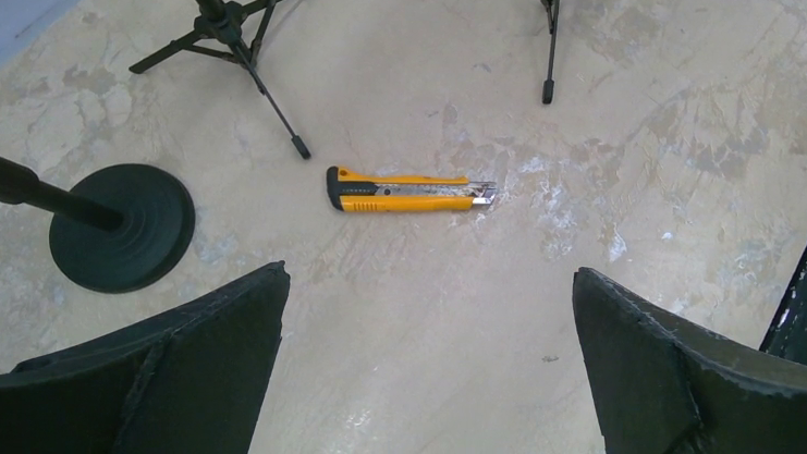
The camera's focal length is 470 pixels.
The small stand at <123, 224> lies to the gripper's left.
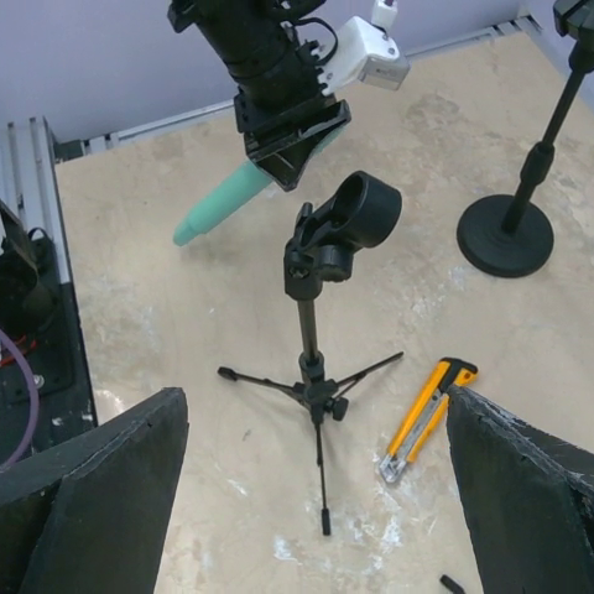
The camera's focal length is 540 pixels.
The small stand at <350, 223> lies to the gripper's right.
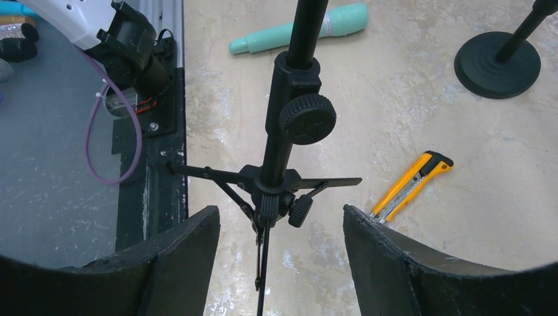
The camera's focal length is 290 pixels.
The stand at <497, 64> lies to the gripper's right.
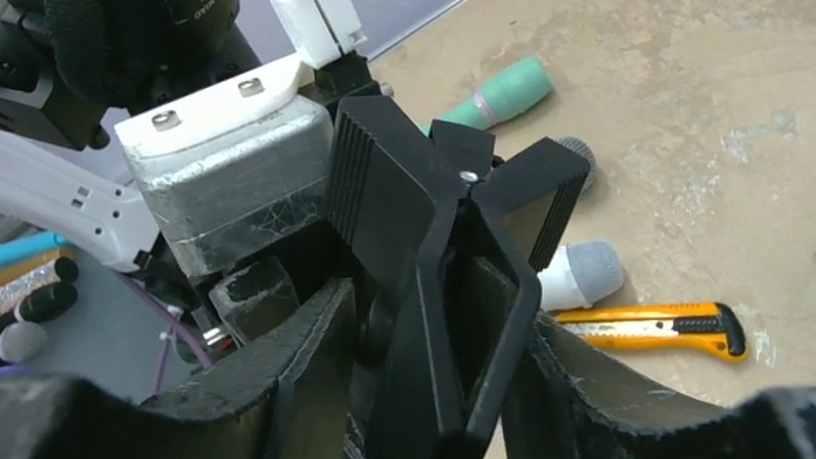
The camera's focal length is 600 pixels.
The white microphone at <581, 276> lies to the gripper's right.
